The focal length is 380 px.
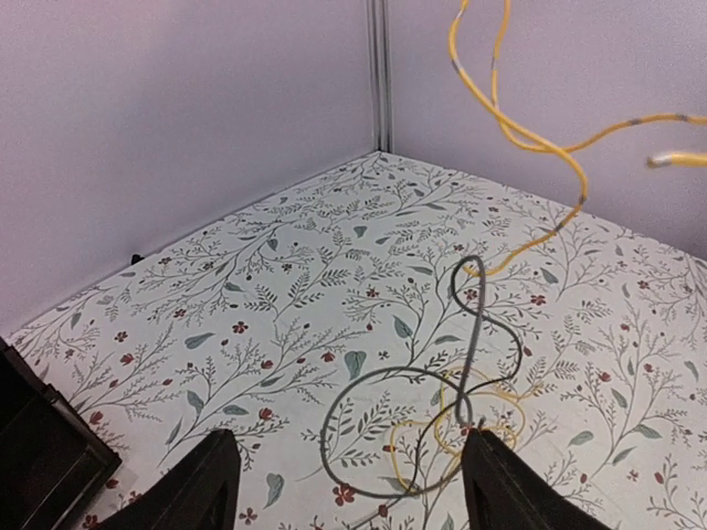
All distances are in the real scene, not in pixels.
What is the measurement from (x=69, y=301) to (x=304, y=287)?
0.33m

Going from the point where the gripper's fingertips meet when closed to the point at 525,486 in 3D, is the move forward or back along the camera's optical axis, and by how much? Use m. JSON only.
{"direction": "back", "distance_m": 0.032}

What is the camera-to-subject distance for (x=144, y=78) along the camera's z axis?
42.3 centimetres

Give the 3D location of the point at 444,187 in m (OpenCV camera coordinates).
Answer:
(0.158, -0.122, 0.610)

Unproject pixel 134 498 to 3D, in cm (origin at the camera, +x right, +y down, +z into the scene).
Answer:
(-16.3, 18.0, 21.3)

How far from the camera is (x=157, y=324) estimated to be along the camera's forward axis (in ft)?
1.23

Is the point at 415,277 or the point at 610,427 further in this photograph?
the point at 415,277

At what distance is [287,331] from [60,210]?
0.36 meters

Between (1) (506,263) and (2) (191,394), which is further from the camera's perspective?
(1) (506,263)

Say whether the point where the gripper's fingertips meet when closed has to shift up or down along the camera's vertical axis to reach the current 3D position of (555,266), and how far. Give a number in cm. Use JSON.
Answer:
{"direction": "up", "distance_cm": 4.4}

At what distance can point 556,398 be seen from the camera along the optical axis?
270 mm

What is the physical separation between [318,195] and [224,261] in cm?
20.8

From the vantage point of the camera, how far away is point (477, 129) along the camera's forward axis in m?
0.66

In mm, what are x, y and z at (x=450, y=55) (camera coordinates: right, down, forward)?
(187, -382, 618)

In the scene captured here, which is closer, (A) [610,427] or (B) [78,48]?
(A) [610,427]

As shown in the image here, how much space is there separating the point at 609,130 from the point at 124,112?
28.37 inches

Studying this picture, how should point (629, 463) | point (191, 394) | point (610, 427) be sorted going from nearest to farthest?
point (629, 463) → point (610, 427) → point (191, 394)

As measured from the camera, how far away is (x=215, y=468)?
7.7 cm

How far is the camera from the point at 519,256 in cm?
43.8

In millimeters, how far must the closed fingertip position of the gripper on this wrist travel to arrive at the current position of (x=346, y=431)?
190

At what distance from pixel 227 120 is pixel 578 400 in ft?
1.92

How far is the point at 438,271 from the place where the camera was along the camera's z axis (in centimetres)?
42.3

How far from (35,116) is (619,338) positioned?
713 millimetres

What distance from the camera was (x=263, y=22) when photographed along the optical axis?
1.691 feet

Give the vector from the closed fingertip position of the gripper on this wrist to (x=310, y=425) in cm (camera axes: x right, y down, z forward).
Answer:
(-3.1, 7.7, 17.9)

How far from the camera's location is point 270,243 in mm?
496

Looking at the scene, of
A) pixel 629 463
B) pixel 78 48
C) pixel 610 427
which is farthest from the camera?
pixel 78 48
